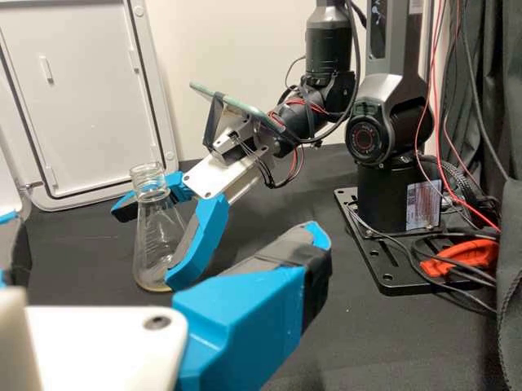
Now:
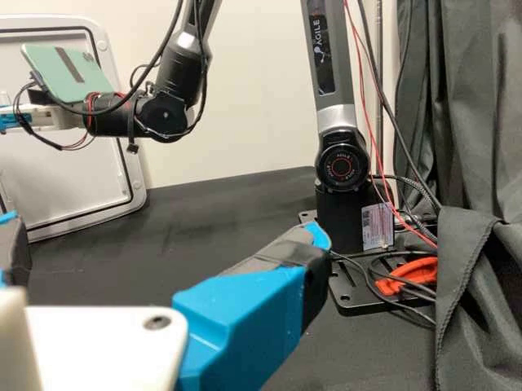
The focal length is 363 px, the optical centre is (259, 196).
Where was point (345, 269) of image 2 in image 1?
[386, 248]
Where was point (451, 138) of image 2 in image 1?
[502, 116]
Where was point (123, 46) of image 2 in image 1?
[158, 13]
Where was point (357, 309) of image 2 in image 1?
[400, 289]
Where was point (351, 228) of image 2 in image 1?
[395, 206]
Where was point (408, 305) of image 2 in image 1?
[457, 287]
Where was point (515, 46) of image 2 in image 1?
out of view
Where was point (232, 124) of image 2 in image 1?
[265, 97]
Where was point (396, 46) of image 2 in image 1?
[447, 16]
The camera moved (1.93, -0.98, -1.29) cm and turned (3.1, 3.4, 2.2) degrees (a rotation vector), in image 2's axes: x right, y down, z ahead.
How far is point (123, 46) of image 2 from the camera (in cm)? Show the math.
In image 1: (158, 13)
Lens distortion: small
With the camera's turn undone = (158, 13) rotated by (-3.1, -3.4, -2.2) degrees = (131, 38)
Parallax in x = 131 - 123 = 8 px, too small to triangulate
Depth by eye ≈ 73.7 cm
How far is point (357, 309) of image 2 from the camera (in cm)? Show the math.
In image 1: (400, 289)
Lens distortion: small
With the camera's turn undone = (400, 289) rotated by (-3.1, -3.4, -2.2) degrees = (381, 303)
Parallax in x = 381 - 357 = 24 px
Pixels from centre = 381 - 259 = 122 px
Depth = (focal length × move right - pixels from centre × move ahead) / parallax = (363 × 1.93 - 122 × (-1.29)) / 24 = (700.59 - (-157.38)) / 24 = 857.97 / 24 = 35.7 cm
